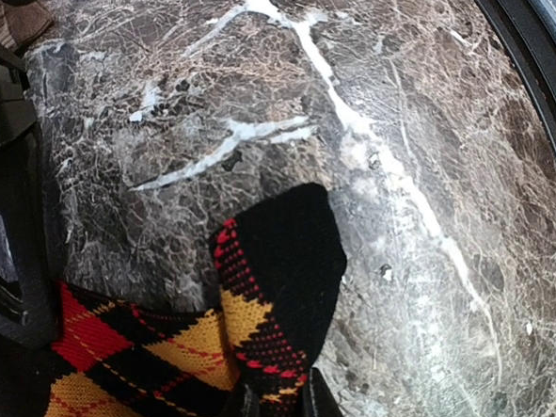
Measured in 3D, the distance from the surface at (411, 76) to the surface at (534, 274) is 3.8 inches.
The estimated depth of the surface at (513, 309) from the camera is 4.0 inches.
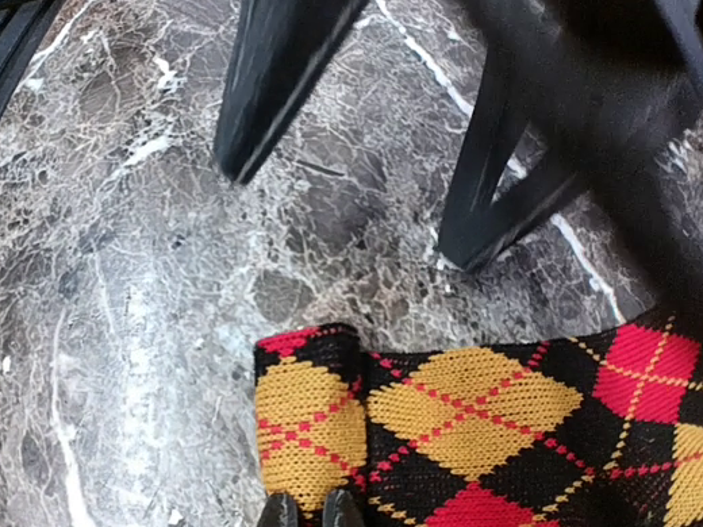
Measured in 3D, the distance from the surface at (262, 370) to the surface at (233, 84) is 2.4 inches.
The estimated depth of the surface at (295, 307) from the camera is 5.1 inches.
